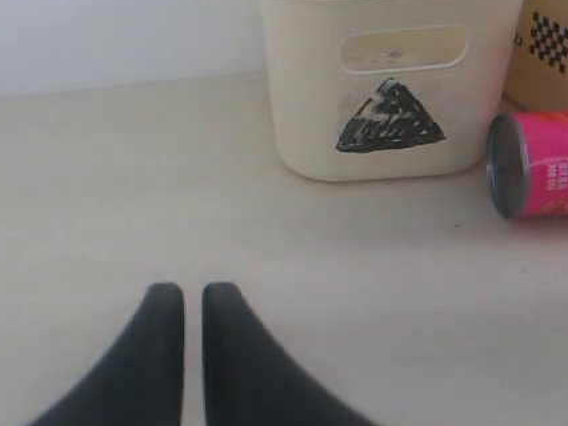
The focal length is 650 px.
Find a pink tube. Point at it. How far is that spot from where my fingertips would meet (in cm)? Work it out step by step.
Where the fingertips would meet: at (204, 353), depth ≈ 12.0 cm
Pink tube: at (559, 164), depth ≈ 36.4 cm
Ahead = object depth - fingertip depth = 36.4 - 12.0 = 24.4 cm
Right of the fingertips ≈ 19.8 cm
Down from the fingertips ≈ -3.9 cm
Straight-line distance = √(ahead² + right² + down²) = √(24.4² + 19.8² + (-3.9)²) = 31.7 cm
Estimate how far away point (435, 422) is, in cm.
30.6
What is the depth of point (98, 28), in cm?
64.1
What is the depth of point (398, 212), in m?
0.446
